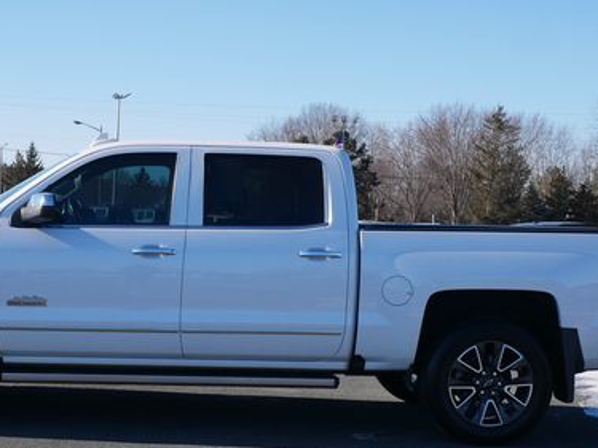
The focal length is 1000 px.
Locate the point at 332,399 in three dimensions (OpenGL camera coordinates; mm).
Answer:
(299, -1567, -8915)

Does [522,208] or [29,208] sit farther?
[522,208]

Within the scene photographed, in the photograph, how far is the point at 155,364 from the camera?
6.87m

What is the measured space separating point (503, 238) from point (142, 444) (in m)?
2.88

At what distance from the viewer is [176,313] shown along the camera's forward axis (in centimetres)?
679

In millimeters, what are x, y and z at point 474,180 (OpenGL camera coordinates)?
(12390, 3023, -72229)

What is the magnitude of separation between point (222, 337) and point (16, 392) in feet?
8.42

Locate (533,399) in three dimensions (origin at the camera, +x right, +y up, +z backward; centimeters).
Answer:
(163, -123, -707)

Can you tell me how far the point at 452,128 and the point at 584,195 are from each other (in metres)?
11.4

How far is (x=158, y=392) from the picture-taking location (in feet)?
28.5

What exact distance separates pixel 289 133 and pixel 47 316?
6604cm

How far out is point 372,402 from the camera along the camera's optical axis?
8846mm

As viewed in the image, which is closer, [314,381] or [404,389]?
[314,381]

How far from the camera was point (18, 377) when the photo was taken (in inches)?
266

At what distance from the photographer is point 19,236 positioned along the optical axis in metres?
6.78

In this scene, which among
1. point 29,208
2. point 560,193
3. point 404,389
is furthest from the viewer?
point 560,193

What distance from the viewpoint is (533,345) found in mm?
7095

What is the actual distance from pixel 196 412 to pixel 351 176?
231cm

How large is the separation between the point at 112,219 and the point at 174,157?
63 cm

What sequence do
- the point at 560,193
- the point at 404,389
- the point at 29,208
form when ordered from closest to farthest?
the point at 29,208 < the point at 404,389 < the point at 560,193

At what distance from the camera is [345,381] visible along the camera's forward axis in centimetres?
991

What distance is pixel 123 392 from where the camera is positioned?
8.64 m

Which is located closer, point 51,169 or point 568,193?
point 51,169
